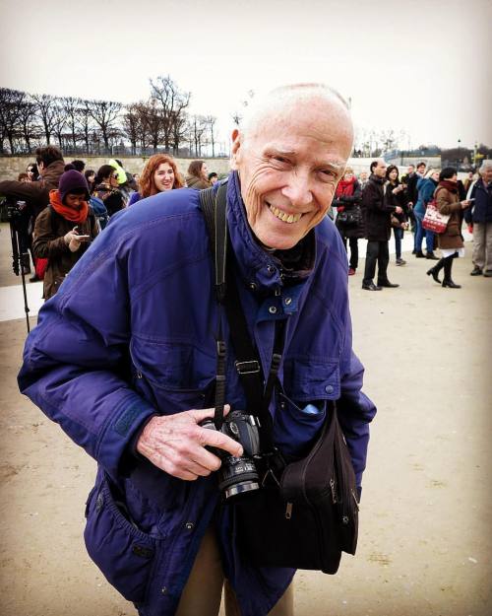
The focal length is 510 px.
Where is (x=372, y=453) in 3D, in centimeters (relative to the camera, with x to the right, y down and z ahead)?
(83, 96, 333)

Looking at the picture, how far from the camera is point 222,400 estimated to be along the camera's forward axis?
47.3 inches

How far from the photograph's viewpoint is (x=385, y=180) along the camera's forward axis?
8.02 meters

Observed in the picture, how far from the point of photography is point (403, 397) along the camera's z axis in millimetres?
4148

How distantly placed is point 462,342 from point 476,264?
409cm

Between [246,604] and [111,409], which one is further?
[246,604]

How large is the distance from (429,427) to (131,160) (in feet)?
134

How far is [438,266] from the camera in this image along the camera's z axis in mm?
8039

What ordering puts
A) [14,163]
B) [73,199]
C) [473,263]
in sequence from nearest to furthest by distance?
[73,199] → [473,263] → [14,163]

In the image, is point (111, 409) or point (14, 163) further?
point (14, 163)

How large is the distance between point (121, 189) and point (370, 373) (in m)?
4.47

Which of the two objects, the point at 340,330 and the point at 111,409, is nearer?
the point at 111,409

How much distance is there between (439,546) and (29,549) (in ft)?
6.65

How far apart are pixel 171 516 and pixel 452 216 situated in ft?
25.2

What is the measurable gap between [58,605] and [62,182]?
313cm

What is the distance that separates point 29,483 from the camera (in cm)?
301

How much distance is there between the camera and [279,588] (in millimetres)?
1466

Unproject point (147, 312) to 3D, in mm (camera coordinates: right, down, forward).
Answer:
(-235, 12, 1203)

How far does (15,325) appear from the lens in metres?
5.88

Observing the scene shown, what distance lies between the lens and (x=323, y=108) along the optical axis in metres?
1.11

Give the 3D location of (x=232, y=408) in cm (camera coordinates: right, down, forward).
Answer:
(-3, 25, 126)

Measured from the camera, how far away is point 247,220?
1242 mm

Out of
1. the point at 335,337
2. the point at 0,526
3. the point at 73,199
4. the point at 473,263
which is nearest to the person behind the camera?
the point at 335,337
